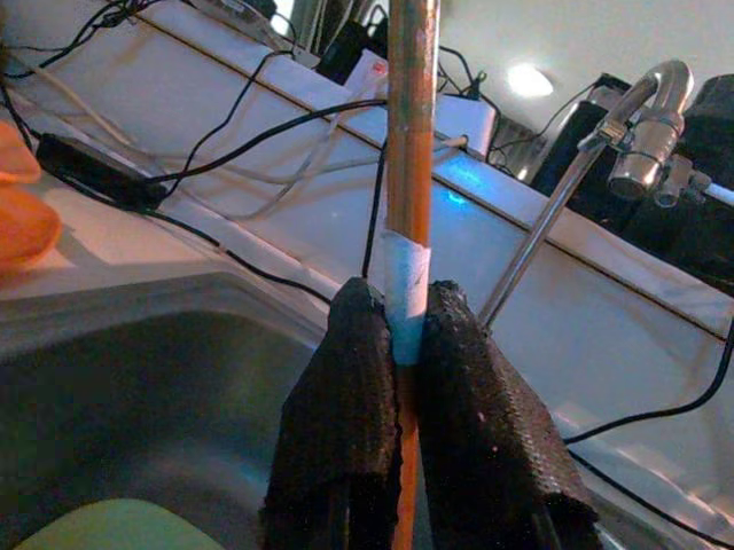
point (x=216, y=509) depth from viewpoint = 41.7 cm
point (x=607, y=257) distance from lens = 45.8 cm
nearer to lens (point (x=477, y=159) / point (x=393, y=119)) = point (x=393, y=119)
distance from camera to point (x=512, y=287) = 44.9 cm
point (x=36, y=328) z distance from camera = 24.7 cm
